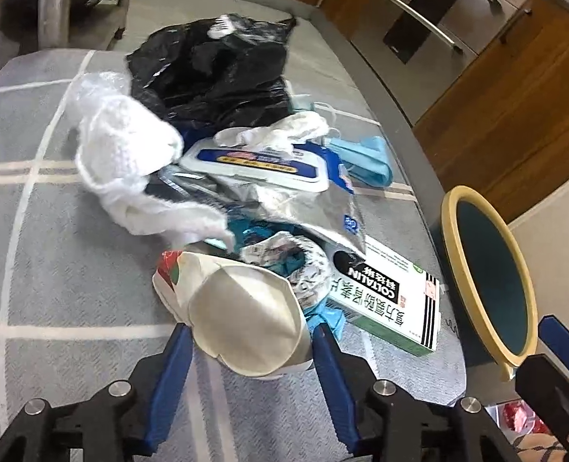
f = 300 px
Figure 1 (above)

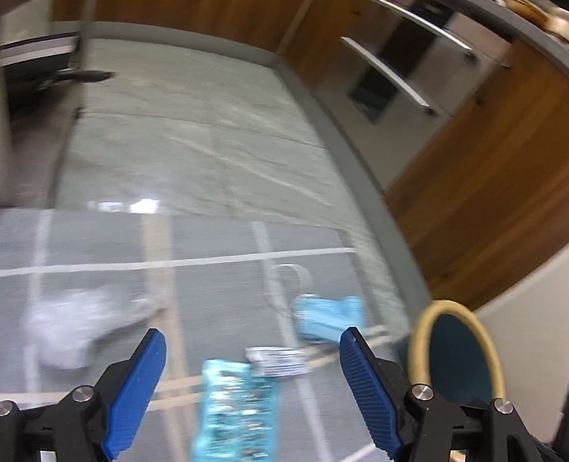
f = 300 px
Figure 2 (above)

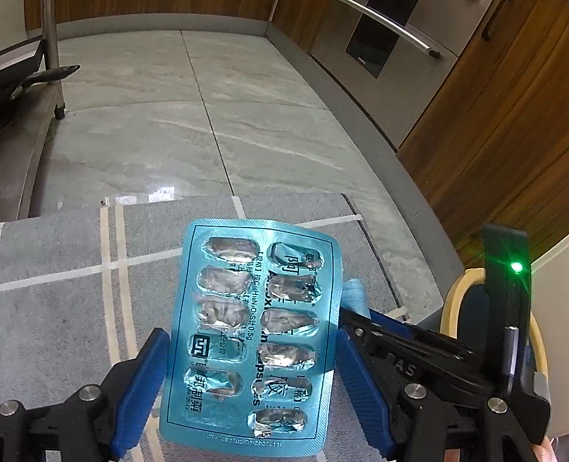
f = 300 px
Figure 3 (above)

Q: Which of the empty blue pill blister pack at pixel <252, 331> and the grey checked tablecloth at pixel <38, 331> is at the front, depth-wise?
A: empty blue pill blister pack
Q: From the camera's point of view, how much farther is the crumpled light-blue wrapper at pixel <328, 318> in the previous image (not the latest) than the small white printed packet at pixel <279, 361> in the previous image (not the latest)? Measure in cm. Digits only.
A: 4
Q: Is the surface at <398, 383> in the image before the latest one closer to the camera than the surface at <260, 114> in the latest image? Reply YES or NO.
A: YES
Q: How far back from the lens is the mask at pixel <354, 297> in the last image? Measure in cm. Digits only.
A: 24
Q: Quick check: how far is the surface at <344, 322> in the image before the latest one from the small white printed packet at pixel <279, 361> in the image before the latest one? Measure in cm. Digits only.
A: 8
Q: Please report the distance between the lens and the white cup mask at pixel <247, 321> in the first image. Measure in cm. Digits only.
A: 11
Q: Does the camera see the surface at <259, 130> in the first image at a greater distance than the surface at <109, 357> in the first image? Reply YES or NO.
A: YES
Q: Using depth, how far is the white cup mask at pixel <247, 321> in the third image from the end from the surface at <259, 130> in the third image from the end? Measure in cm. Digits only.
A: 14
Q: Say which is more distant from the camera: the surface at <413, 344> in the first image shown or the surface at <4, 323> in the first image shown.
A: surface at <413, 344> in the first image shown
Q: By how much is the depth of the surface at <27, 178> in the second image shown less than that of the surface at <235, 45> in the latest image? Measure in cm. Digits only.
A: 81
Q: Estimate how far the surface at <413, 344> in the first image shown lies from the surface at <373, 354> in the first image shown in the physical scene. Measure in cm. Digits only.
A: 4
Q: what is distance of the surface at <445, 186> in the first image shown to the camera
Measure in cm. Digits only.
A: 70
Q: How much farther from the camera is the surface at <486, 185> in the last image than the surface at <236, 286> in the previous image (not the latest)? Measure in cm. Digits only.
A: 22
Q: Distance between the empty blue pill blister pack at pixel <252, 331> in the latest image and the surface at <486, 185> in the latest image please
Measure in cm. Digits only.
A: 62
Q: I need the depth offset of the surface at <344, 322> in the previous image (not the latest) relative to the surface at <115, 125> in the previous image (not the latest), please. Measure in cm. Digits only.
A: -40
